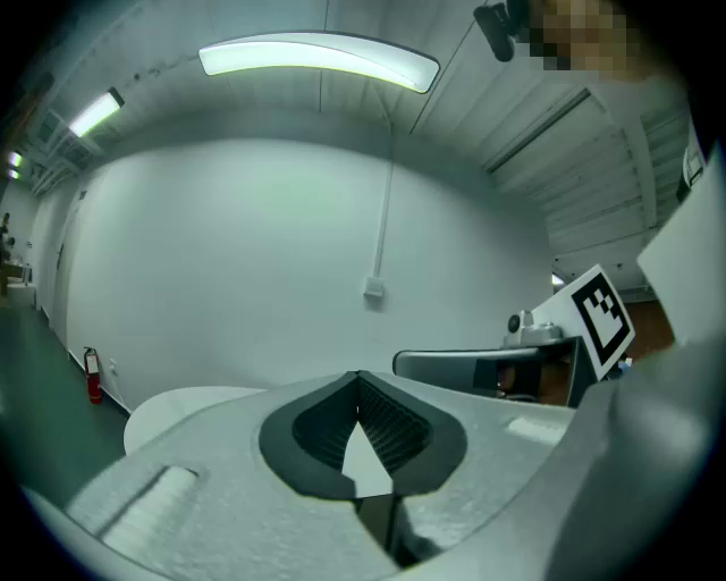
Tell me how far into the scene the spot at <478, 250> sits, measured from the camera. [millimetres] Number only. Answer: 1046
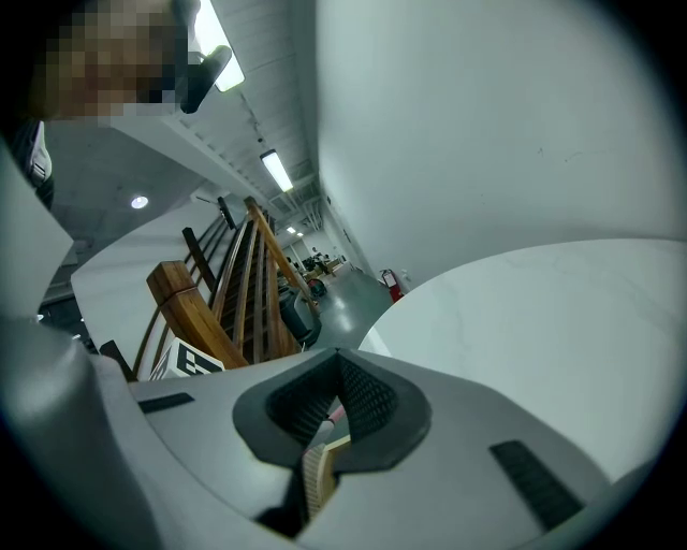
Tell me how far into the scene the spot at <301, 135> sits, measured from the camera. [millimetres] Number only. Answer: 1826
